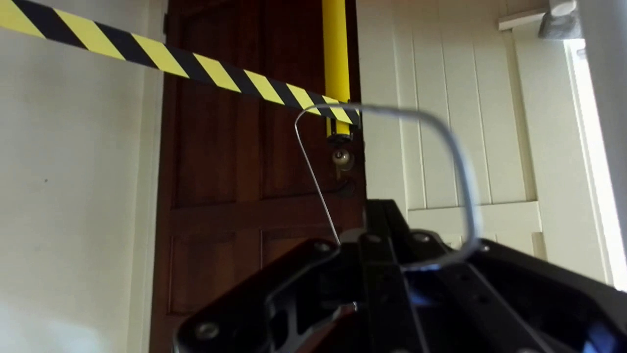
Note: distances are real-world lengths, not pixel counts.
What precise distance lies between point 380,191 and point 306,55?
0.577m

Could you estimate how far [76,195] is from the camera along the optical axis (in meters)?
1.231

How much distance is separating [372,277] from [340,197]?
40.75 inches

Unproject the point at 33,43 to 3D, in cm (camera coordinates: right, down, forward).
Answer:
(-91.9, -44.1, 117.1)

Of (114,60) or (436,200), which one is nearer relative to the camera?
(436,200)

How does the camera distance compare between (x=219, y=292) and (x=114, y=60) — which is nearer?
(x=219, y=292)

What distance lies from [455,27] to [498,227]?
603mm

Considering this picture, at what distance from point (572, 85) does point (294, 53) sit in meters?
0.867

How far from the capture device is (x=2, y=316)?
100.2 cm

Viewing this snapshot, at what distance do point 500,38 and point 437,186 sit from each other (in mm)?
456

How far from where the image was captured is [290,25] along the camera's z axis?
134.8 cm

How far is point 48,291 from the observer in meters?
1.116

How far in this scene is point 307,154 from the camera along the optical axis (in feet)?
3.977

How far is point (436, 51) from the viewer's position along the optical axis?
1.094 metres

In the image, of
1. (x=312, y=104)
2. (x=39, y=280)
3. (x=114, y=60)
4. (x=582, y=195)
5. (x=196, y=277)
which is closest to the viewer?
(x=312, y=104)

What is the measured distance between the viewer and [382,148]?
1.094m

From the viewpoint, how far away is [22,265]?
106.1 cm

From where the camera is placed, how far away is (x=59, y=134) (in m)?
1.204

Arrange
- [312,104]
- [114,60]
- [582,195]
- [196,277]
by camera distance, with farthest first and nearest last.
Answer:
[114,60] → [196,277] → [582,195] → [312,104]

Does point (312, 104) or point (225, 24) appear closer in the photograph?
point (312, 104)

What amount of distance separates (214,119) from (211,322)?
55.43 inches

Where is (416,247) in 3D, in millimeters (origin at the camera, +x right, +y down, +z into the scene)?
(34, 23, 123)

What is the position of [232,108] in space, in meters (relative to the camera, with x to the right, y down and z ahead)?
(-0.322, -0.274, 1.391)
